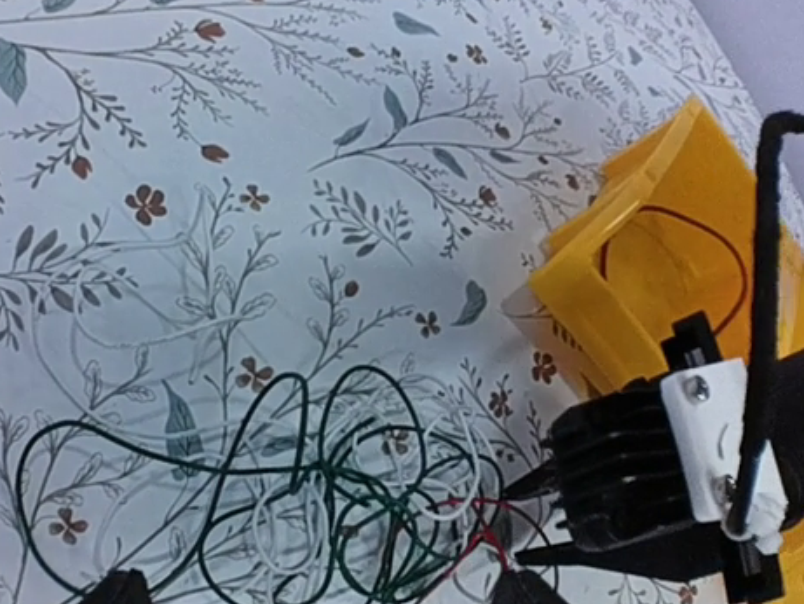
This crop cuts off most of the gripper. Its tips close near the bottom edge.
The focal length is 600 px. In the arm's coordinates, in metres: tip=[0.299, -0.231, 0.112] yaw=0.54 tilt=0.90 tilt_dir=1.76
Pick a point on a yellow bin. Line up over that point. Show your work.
Yellow bin: pixel (658, 252)
Spot straight below the gripper: (195, 562)
Offset right in the picture ≈ 0.284 m
Offset up in the picture ≈ 0.172 m
Picture right, in the arm's axes = (cos(yaw), sin(yaw)) = (cos(0.54), sin(0.54)) = (0.858, 0.514)
Picture up, in the arm's axes = (-sin(yaw), cos(yaw)) = (-0.514, 0.858)
Move = offset right × picture right + offset up × picture up = 0.284 × (0.858, 0.514) + 0.172 × (-0.514, 0.858) = (0.155, 0.294) m
Goal = tip + move = (0.299, -0.231) + (0.155, 0.294) = (0.454, 0.063) m
Length of the move = √(0.155² + 0.294²) = 0.332 m
Already lined up (within 0.02 m)? 0.332 ≥ 0.02, so no
